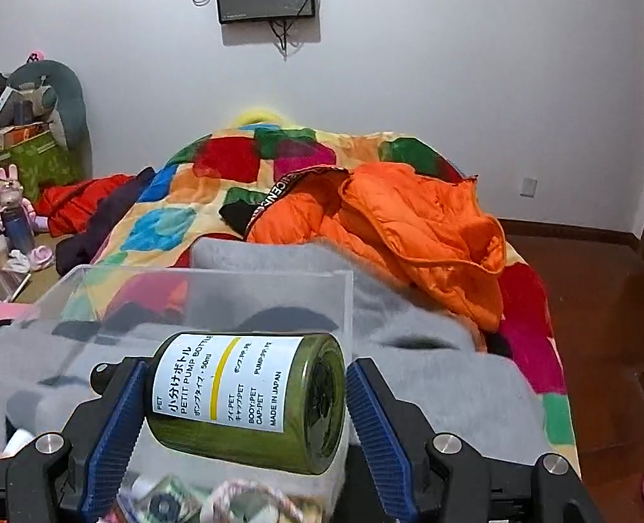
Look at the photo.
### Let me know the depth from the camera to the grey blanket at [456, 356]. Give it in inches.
12.8 inches

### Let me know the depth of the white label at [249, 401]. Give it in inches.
3.7 inches

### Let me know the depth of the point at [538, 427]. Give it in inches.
10.7 inches

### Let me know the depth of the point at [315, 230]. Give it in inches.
21.9 inches

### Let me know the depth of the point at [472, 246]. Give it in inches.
22.6 inches

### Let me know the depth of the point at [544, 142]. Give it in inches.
65.3 inches

